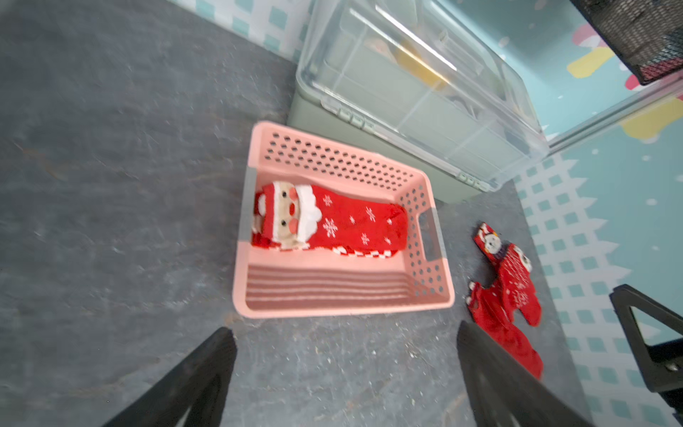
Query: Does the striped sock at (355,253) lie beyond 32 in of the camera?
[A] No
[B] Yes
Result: [A]
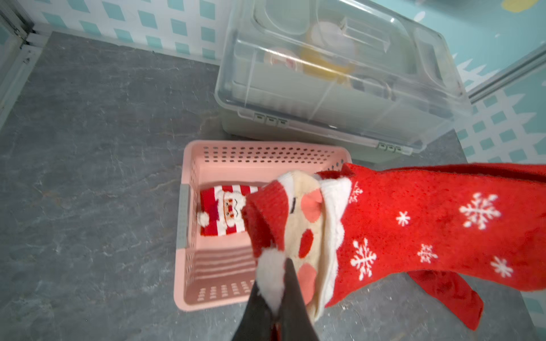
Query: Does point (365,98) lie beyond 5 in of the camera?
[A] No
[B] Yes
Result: [B]
